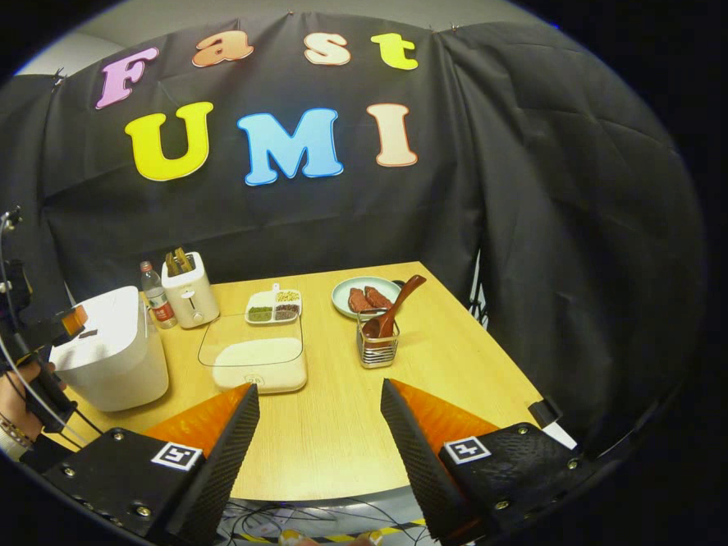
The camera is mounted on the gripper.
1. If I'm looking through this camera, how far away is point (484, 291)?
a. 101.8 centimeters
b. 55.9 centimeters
a
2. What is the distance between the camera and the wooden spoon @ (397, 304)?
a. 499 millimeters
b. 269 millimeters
a
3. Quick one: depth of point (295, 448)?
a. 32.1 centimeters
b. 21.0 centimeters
a
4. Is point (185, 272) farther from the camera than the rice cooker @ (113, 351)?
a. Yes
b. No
a
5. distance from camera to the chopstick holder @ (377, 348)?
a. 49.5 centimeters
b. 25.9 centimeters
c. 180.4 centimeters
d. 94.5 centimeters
a
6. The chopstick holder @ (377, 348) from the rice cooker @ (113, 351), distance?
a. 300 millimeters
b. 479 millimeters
b
